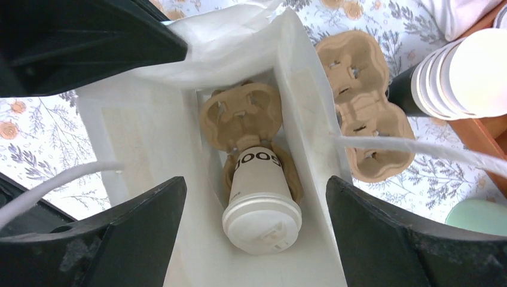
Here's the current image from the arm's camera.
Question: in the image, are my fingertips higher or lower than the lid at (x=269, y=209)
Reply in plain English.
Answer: In the image, the fingertips appear higher than the lid at (x=269, y=209).

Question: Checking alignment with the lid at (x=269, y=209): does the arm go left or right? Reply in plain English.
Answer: To bring the tool in line with the lid at (x=269, y=209), nudge it right.

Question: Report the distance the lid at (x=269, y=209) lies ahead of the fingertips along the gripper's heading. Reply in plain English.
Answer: Counting only the direction the gripper points, the lid at (x=269, y=209) is ahead of the jaw tips by 0.030 m.

